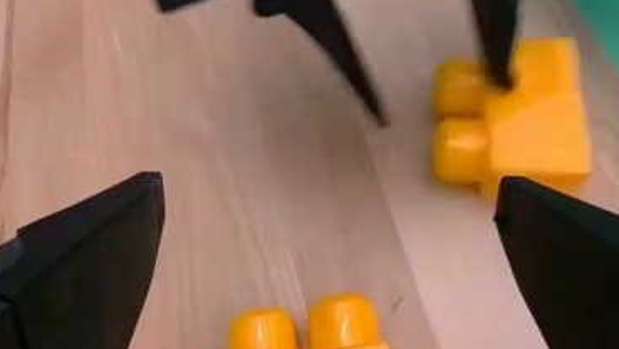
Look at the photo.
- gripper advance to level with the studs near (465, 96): 12.4 centimeters.
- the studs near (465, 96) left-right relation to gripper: Right.
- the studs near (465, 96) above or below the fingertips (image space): Above.
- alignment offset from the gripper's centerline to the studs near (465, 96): 6.7 centimeters to the right, then 2.6 centimeters down.
